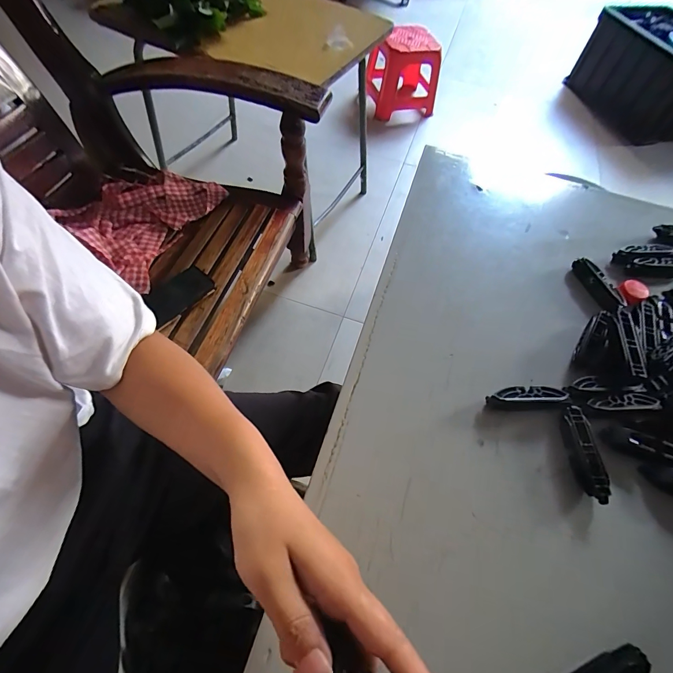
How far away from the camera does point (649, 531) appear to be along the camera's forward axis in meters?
0.29

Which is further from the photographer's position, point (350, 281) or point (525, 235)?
point (350, 281)

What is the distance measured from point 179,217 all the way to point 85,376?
63.4 centimetres

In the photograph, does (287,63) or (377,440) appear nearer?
(377,440)

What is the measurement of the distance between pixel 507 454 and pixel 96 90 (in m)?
1.09

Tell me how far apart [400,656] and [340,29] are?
113.0 cm

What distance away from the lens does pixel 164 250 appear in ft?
2.52

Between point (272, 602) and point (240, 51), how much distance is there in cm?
124.1

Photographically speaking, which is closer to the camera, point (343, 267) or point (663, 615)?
point (663, 615)

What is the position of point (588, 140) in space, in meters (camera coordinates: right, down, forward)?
(1.298, -1.007, 1.815)

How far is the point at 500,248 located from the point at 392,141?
145.0 centimetres

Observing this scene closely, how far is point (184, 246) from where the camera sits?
0.78m

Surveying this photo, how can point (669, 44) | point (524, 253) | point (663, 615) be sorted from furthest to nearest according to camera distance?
point (669, 44)
point (524, 253)
point (663, 615)

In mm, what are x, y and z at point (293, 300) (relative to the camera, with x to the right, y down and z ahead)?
(-131, -108, 1072)

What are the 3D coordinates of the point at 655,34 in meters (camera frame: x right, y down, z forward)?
(1.373, -1.296, 1.516)

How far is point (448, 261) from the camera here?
434mm

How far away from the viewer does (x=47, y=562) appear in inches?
11.07

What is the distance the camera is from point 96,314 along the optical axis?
253 mm

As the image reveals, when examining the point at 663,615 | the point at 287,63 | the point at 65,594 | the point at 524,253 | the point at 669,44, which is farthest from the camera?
the point at 669,44

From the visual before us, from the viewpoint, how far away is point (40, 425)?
0.894ft

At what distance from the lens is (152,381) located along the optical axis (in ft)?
0.94

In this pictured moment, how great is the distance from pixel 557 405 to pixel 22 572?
1.522ft

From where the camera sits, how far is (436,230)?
45.3 centimetres
